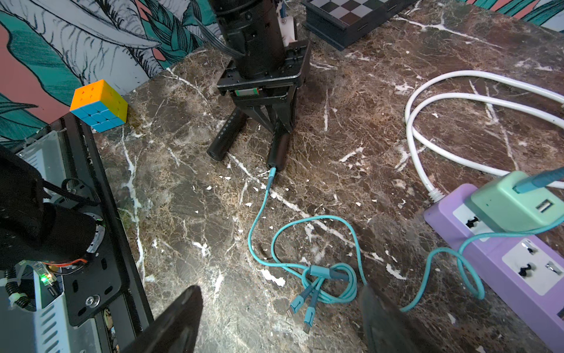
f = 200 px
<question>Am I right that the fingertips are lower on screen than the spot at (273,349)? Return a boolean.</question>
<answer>false</answer>
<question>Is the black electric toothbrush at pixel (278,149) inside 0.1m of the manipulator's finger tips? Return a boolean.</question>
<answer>false</answer>
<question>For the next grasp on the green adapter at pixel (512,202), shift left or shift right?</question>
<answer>right</answer>
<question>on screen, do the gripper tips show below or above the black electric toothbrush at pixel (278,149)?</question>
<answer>below</answer>
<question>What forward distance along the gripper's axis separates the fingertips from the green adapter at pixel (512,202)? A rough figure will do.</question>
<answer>0.07m</answer>
